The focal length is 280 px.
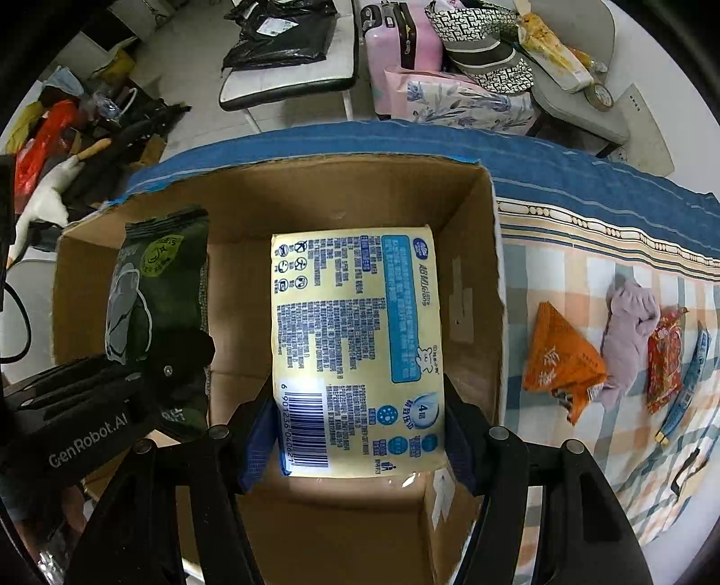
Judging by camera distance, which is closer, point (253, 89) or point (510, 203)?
point (510, 203)

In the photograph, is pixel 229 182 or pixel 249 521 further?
pixel 249 521

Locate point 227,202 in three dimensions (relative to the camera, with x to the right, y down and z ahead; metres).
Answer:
(-0.075, -0.059, 0.139)

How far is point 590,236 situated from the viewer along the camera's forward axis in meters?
0.185

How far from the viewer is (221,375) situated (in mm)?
213

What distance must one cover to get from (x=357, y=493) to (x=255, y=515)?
0.296 ft

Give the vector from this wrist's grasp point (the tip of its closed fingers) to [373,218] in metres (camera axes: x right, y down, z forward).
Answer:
(0.009, -0.092, 0.040)

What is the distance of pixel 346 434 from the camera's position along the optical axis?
86mm

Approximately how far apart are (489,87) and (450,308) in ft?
2.634

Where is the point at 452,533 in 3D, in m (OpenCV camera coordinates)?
(0.053, 0.126, 0.109)

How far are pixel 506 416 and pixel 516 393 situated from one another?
2.0 centimetres

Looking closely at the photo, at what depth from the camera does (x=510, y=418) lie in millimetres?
188

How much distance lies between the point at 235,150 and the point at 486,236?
0.255 m

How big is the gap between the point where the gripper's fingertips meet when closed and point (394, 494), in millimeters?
140

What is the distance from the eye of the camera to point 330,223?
7.08 inches

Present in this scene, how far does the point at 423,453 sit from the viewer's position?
0.084 metres

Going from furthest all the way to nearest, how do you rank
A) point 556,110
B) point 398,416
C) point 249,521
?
point 556,110 → point 249,521 → point 398,416

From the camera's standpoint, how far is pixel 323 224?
7.09 inches

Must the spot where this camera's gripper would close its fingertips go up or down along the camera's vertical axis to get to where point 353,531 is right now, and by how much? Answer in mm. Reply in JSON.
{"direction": "down", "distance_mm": 139}

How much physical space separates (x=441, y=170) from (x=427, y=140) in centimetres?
14.2

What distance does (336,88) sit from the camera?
577 millimetres

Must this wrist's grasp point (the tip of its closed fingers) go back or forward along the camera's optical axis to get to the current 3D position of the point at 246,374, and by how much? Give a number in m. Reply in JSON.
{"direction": "forward", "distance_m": 0.081}

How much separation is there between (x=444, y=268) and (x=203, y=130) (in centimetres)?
149.3

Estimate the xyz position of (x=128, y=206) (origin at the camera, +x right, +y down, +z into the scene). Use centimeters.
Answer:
(-14.4, -6.2, 12.2)

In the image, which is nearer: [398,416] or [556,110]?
[398,416]

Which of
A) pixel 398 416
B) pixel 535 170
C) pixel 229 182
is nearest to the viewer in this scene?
pixel 398 416

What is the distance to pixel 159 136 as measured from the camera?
1002 mm
